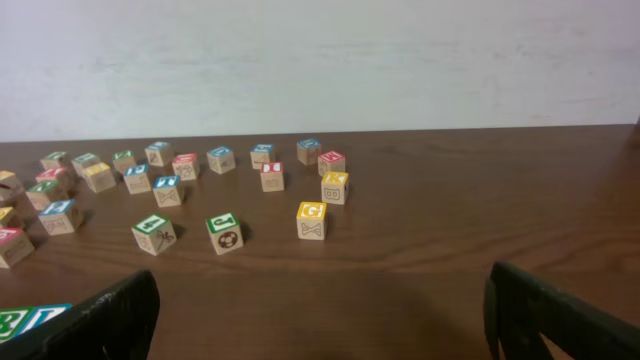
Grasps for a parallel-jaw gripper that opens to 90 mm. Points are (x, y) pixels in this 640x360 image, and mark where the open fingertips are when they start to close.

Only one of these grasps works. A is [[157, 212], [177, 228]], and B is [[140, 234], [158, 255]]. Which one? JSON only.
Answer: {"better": "B", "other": "finger_hits_object"}

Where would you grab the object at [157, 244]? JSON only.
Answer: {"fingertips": [[127, 246], [185, 230]]}

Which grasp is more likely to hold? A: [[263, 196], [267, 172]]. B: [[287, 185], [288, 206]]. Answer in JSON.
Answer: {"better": "A", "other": "finger_hits_object"}

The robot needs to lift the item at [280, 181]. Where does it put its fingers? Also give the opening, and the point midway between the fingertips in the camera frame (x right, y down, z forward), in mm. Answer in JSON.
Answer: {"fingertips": [[256, 184], [291, 181]], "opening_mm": 48, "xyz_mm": [-60, 7, 458]}

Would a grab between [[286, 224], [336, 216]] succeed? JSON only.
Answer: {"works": true}

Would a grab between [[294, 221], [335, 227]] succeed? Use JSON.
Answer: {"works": true}

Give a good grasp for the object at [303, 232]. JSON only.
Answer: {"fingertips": [[291, 225], [336, 229]]}

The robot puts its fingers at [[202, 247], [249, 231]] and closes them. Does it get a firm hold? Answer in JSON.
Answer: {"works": true}

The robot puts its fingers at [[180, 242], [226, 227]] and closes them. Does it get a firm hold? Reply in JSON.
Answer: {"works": false, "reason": "finger_hits_object"}

